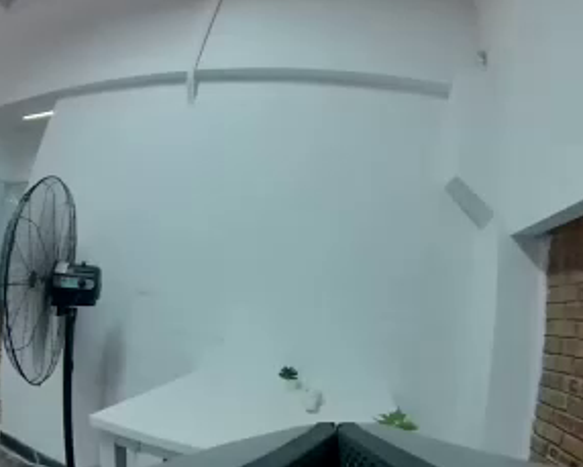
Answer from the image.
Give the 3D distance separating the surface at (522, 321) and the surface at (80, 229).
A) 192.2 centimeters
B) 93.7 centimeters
A

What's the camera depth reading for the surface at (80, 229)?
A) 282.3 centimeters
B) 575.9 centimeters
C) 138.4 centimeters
C

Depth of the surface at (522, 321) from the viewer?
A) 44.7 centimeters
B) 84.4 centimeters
B

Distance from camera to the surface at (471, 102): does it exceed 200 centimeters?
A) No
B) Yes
A

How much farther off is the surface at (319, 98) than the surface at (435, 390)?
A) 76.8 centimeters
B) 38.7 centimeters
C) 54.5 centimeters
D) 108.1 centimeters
B

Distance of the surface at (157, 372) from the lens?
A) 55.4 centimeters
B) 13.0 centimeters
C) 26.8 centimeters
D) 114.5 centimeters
D

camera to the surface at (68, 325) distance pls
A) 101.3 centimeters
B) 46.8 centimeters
A

